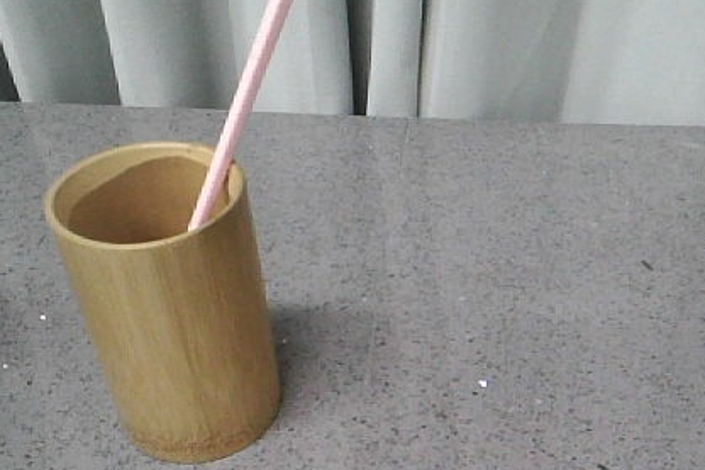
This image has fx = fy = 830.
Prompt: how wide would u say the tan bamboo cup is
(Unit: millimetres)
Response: 74 mm

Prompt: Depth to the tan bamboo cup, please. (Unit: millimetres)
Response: 333 mm

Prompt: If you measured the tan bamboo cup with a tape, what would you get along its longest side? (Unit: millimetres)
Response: 147 mm

